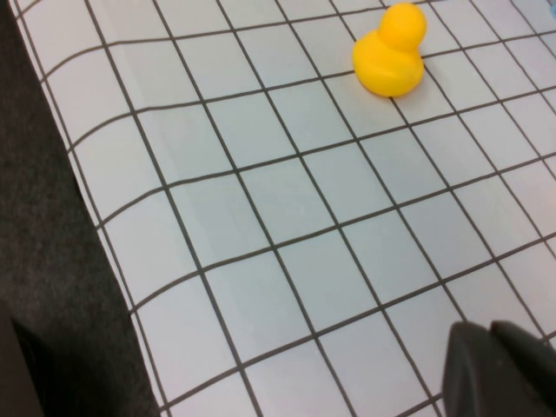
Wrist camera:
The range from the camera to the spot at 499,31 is 39.1 centimeters.
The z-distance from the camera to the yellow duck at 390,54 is 31.4 centimeters.
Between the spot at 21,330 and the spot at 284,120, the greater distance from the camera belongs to the spot at 21,330.
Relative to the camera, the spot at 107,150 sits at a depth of 26.4 centimeters.
